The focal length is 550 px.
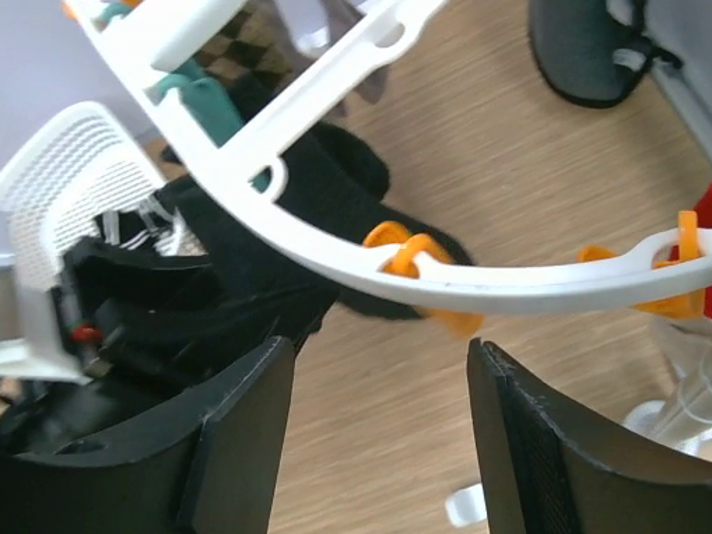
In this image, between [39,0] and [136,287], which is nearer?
[136,287]

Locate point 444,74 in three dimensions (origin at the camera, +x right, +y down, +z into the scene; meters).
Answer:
(0.106, -0.229, 0.655)

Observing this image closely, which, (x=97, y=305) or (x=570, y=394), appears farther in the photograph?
(x=570, y=394)

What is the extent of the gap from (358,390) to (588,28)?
0.40m

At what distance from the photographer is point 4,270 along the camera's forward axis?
20.6 cm

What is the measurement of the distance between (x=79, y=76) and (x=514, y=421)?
0.82 metres

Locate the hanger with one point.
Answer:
(525, 291)

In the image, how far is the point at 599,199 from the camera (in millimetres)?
531

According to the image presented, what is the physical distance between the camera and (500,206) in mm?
569

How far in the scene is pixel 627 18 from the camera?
1.582ft

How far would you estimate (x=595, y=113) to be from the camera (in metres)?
0.56

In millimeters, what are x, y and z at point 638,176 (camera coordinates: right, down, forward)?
(277, -89, 523)

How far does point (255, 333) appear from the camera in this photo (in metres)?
0.28

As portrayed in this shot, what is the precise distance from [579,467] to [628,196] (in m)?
0.52

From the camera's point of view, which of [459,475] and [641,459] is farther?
[459,475]

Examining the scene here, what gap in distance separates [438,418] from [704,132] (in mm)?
383

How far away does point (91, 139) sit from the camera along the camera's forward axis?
81.3cm

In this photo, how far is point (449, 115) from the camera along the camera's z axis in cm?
63.3
